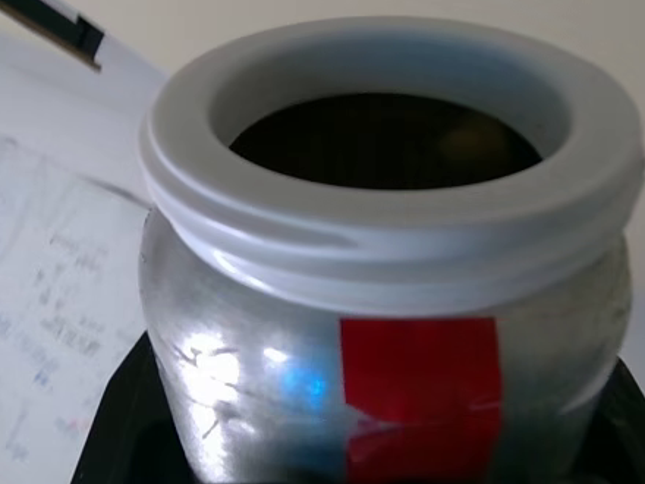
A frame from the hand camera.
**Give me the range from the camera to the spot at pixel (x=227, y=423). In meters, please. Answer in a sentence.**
In camera coordinates, the spot at pixel (x=227, y=423) has a depth of 0.07 meters.

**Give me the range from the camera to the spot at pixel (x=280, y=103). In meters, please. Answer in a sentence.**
In camera coordinates, the spot at pixel (x=280, y=103) has a depth of 0.08 meters.

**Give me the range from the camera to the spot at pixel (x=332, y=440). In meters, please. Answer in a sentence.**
In camera coordinates, the spot at pixel (x=332, y=440) has a depth of 0.06 meters.

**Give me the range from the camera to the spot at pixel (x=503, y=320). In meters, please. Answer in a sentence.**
In camera coordinates, the spot at pixel (x=503, y=320) has a depth of 0.06 meters.

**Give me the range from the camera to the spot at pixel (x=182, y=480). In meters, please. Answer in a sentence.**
In camera coordinates, the spot at pixel (x=182, y=480) has a depth of 0.08 meters.

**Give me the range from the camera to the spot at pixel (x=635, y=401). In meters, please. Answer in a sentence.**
In camera coordinates, the spot at pixel (x=635, y=401) has a depth of 0.08 meters.

